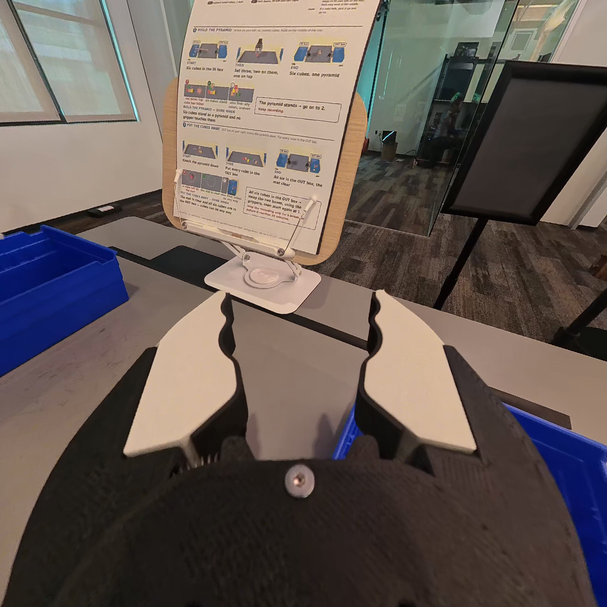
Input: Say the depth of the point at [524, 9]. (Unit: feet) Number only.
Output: 9.6
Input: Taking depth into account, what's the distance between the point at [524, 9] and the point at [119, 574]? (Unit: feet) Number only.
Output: 16.9
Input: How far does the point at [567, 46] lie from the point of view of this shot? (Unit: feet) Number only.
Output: 7.6
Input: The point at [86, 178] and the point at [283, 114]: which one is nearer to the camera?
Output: point at [283, 114]
